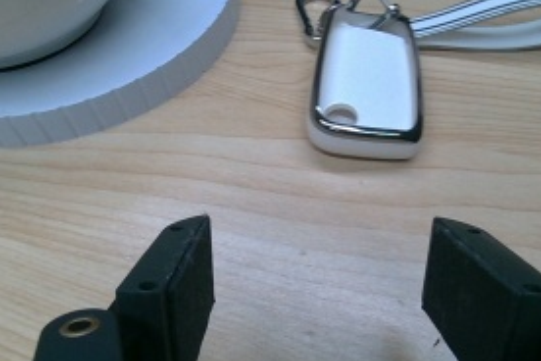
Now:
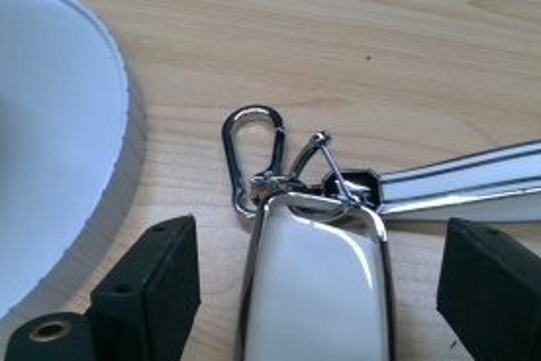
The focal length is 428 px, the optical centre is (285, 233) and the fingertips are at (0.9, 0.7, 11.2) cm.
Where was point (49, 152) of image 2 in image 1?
out of view
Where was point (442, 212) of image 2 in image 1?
[450, 37]
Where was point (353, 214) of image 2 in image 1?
[391, 24]
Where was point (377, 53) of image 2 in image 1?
out of view
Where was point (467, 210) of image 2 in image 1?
[467, 38]
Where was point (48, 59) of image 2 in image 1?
out of view
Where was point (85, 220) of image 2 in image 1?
[205, 26]
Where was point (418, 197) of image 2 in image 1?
[433, 26]
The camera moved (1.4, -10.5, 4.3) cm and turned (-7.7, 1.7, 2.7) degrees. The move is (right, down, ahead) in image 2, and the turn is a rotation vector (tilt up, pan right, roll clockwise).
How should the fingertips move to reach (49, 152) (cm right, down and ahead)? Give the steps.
Same point in image 1: out of view, so can't triangulate
Depth ≈ 13.6 cm
Right of the camera = (x - centre x) * depth / focal length = (49 - 285) * 13.6 / 428 = -7.5 cm
Down from the camera = (y - centre y) * depth / focal length = (152 - 233) * 13.6 / 428 = -2.6 cm
From the fingertips = (right, down, depth) - fingertips = (-7.5, -2.6, 13.6) - (0.9, 0.7, 11.2) = (-8.4, -3.3, 2.4) cm
Between the fingers? no
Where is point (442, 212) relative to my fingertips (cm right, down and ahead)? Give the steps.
Same point in image 1: (450, 37)
Lens distortion: small
With the camera's turn undone = (450, 37) rotated by (7.7, -1.7, -2.7) degrees = (436, -43)
Parallax in y = -43 - 212 = -255 px
Pixels from centre = -43 - 233 = -276 px
Depth = (focal length * move down - pixels from centre * move ahead) / parallax = (428 * (-10.5) - (-276) * 4.3) / (-255) = (-4494 - (-1186.8)) / (-255) = -3307.2 / (-255) = 13.0 cm
Right of the camera = (x - centre x) * depth / focal length = (442 - 285) * 13.0 / 428 = 4.8 cm
Down from the camera = (y - centre y) * depth / focal length = (212 - 233) * 13.0 / 428 = -0.6 cm
From the fingertips = (right, down, depth) - fingertips = (4.8, -0.6, 13.0) - (0.9, 0.7, 11.2) = (3.9, -1.3, 1.8) cm
Between the fingers? no
